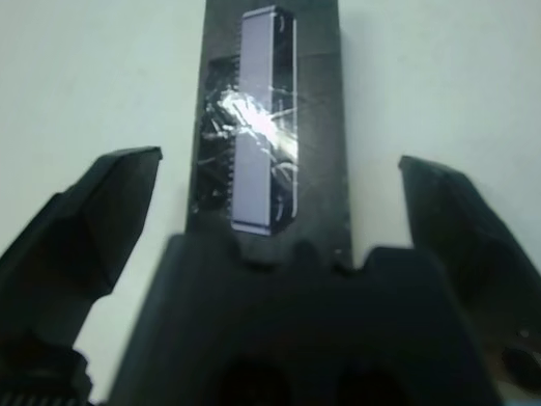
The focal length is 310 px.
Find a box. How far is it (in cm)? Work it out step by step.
Position in the image: (268, 161)
Edge pixels: (195, 129), (343, 121)
Size in pixels = sqrt((343 - 195)**2 + (129 - 121)**2) = 148 px
Real size ~ 5.2 cm
Distance from the camera = focal length * real size / size in pixels = 310 * 5.2 / 148 = 10.9 cm
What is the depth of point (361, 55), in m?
0.134
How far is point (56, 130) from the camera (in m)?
0.155
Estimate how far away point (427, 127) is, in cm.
12.1
